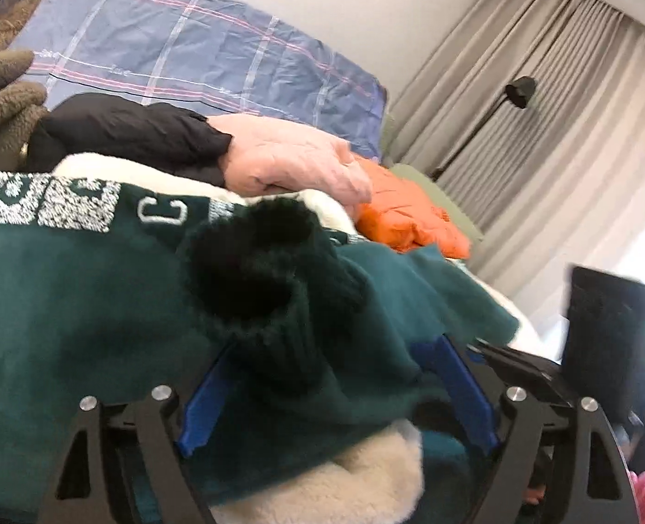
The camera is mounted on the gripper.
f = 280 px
front-most of the surface at x=553, y=125, the surface at x=459, y=89 - the surface at x=553, y=125
front-most of the surface at x=430, y=28, the surface at x=569, y=166 - the surface at x=569, y=166
front-most of the surface at x=367, y=200, the surface at x=455, y=218 - the surface at x=367, y=200
d(the surface at x=569, y=166, the surface at x=367, y=200) - 1.156 m
range the surface at x=460, y=133 to the surface at x=430, y=28 - 0.695 m
the surface at x=459, y=89 / the surface at x=553, y=125 distance - 0.547 m
the surface at x=460, y=133 depth value - 1.221 m
